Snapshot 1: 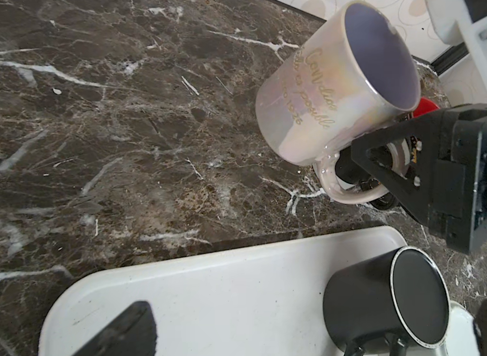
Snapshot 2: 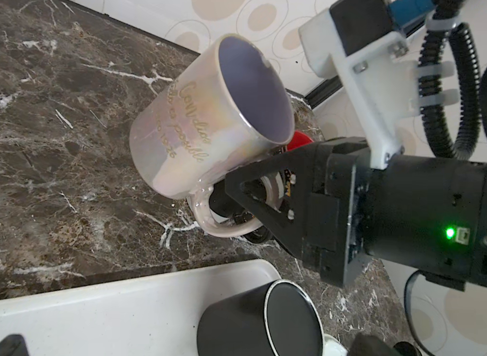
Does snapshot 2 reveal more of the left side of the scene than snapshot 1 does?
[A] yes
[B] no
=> B
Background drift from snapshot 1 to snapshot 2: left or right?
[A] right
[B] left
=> B
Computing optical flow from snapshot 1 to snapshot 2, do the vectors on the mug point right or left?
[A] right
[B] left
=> B
